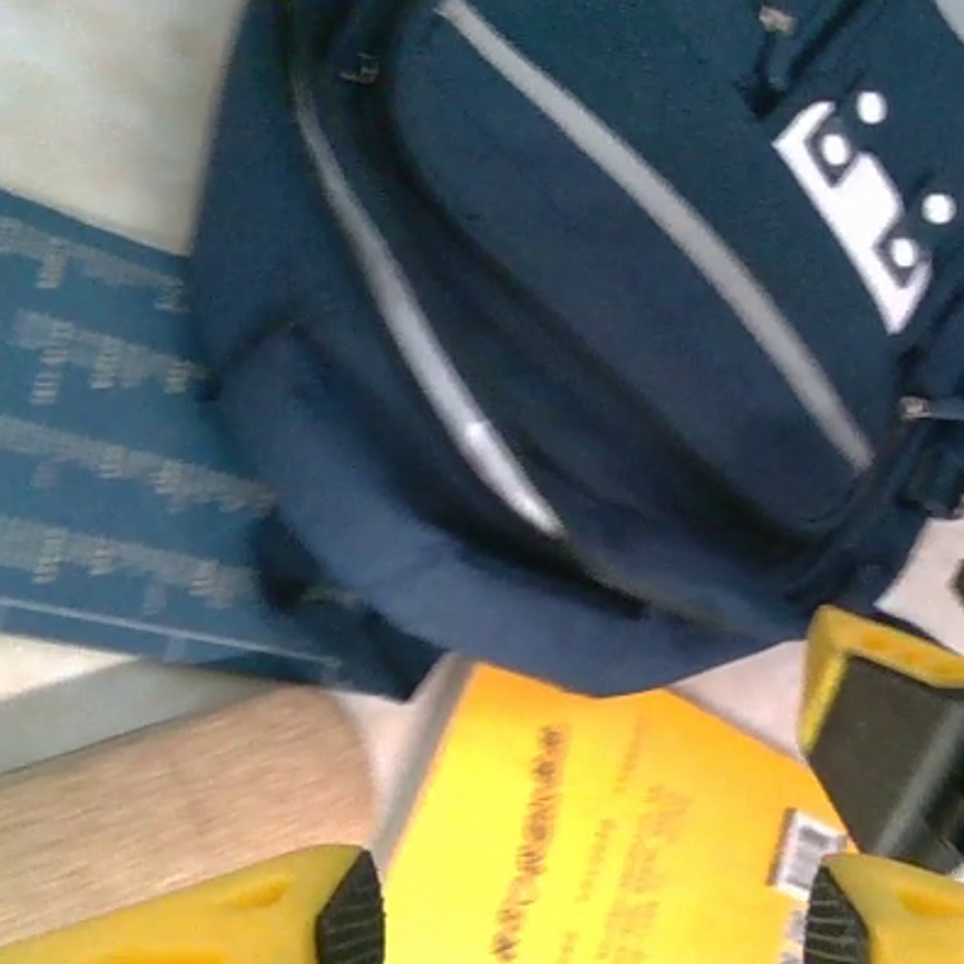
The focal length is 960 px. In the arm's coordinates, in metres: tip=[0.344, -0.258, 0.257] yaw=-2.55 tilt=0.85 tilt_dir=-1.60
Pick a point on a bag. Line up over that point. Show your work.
Bag: at (625, 298)
Spot straight below the gripper: (180, 795)
Gap right in the picture ~ 0.115 m
Gap up in the picture ~ 0.159 m
Picture right, in the arm's axes = (cos(yaw), sin(yaw)) = (cos(-2.55), sin(-2.55)) = (-0.830, -0.558)
Picture up, in the arm's axes = (-sin(yaw), cos(yaw)) = (0.558, -0.830)
Move = gap right * picture right + gap up * picture up = 0.115 * (-0.830, -0.558) + 0.159 * (0.558, -0.830) = (-0.007, -0.196) m
Goal = tip + move = (0.344, -0.258) + (-0.007, -0.196) = (0.337, -0.454) m
Length of the move = sqrt((-0.007)**2 + (-0.196)**2) = 0.196 m
Lined up already (within 0.02 m)? 0.196 >= 0.02, so no
